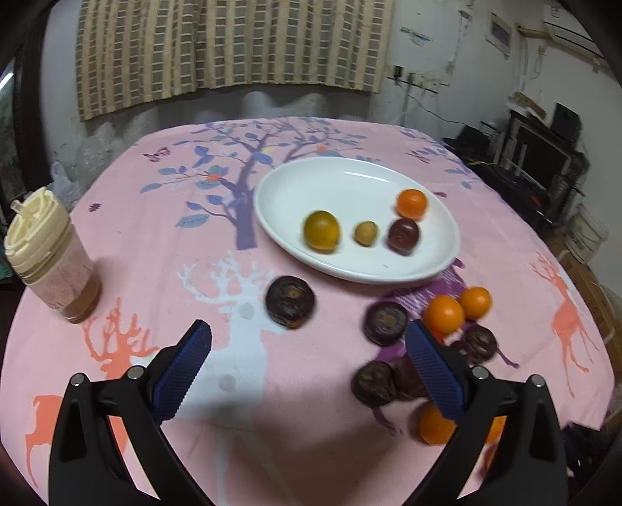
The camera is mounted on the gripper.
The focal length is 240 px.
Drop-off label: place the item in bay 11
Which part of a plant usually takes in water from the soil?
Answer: The roots
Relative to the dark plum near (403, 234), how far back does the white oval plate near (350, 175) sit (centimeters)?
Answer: 12.2 centimetres
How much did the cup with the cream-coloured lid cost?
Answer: The photo can't tell us what the cup cost.
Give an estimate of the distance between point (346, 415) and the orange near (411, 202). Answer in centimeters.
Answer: 25.4 centimetres
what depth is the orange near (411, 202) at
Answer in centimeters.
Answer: 28.3 centimetres
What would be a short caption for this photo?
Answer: Robot gripper over a fruit-strewn table
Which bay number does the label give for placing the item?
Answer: The label says to place the item in bay 11.
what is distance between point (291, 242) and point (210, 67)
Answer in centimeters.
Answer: 83.6 centimetres
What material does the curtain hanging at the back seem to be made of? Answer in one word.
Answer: Fabric
